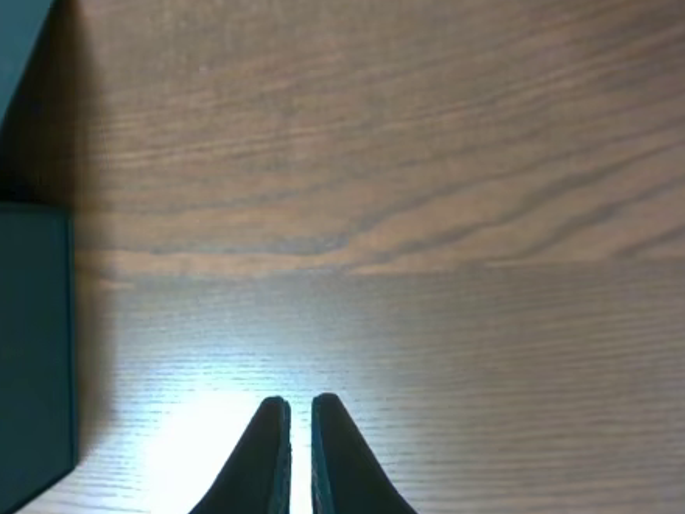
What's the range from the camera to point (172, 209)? ~31.2 cm
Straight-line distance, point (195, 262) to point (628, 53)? ~26.6 cm
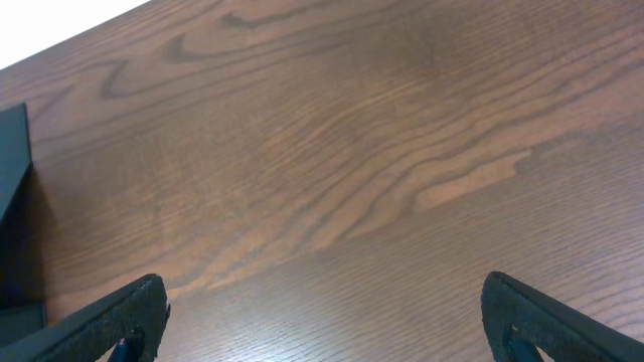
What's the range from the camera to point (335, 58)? ~34.5 cm
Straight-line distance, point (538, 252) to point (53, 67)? ~57.3 cm
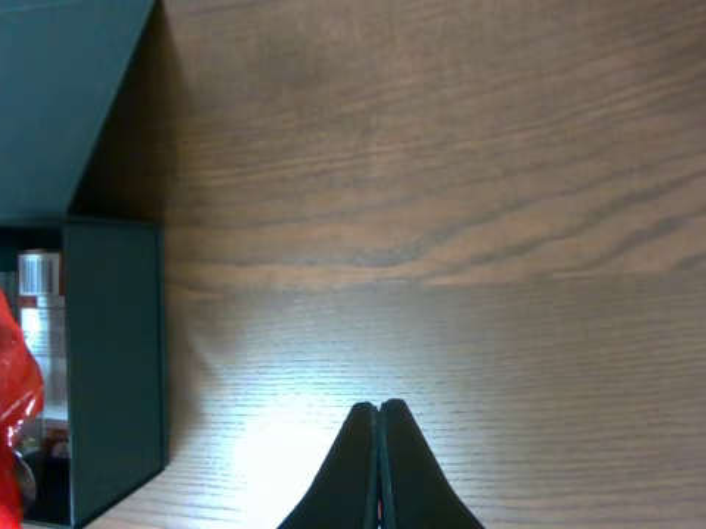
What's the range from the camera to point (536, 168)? ~27.4 cm
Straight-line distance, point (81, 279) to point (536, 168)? ~27.1 cm
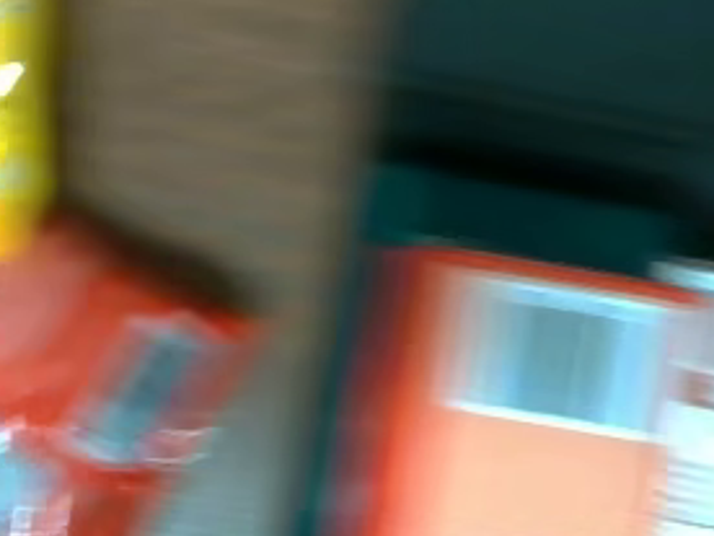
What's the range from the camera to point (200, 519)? ~26.4 cm
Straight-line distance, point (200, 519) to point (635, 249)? ~15.5 cm
